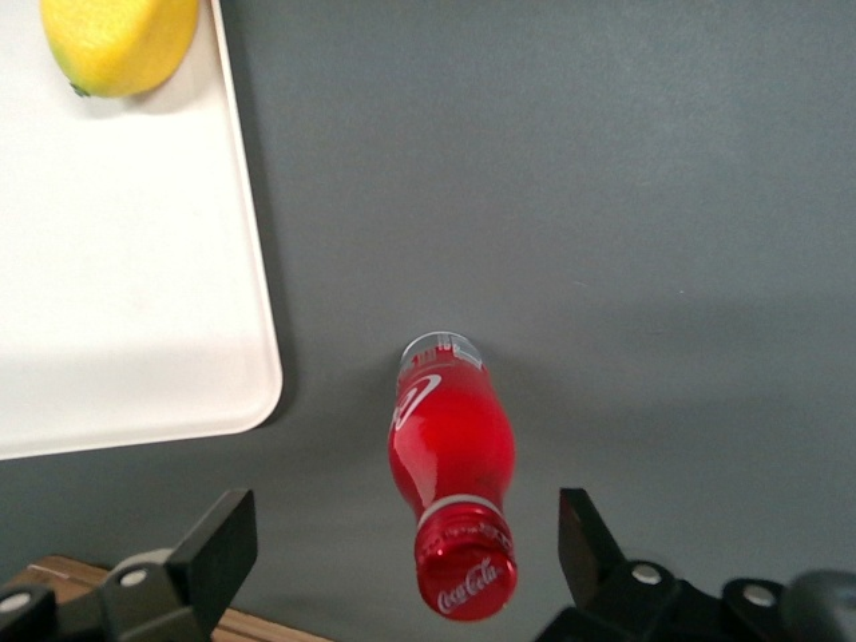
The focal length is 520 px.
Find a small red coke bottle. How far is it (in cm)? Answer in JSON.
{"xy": [450, 431], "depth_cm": 18.2}
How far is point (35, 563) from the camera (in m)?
0.32
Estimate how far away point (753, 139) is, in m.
0.29
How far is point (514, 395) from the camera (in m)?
0.31
